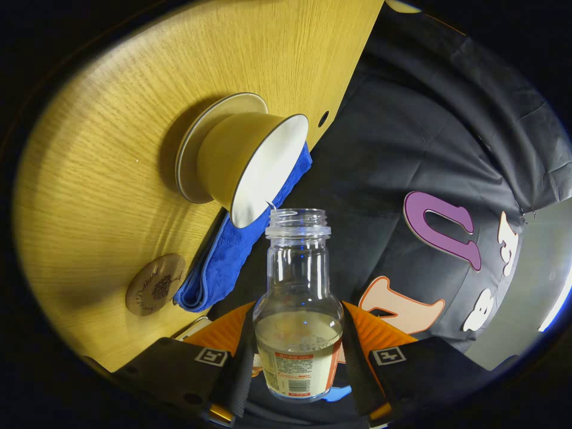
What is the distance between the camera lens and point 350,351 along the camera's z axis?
0.075m

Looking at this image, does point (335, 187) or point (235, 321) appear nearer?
point (235, 321)

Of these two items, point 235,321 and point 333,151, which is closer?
point 235,321

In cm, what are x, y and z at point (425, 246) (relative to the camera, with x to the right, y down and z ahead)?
(42.2, 10.9, 46.0)

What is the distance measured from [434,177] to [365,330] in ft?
2.159

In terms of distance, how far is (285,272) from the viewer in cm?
10.8

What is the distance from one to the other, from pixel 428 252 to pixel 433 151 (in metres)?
0.406

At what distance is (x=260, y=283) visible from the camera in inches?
18.88

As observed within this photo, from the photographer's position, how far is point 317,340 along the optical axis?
0.090m

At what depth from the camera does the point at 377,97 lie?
1.477ft

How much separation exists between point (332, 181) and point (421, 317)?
1.820ft

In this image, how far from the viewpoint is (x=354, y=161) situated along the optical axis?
0.504m

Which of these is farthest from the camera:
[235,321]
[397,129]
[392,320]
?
[397,129]

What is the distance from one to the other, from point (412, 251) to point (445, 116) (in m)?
0.525

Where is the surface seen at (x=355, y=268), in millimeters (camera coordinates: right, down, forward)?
(183, 163, 463)

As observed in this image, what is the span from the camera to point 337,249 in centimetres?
48.6

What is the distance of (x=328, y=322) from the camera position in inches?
3.83

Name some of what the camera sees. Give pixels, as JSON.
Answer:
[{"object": "round coaster", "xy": [155, 292]}, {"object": "blue cloth", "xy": [230, 262]}, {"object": "water bottle", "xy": [298, 298]}, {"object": "teacup", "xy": [244, 167]}]
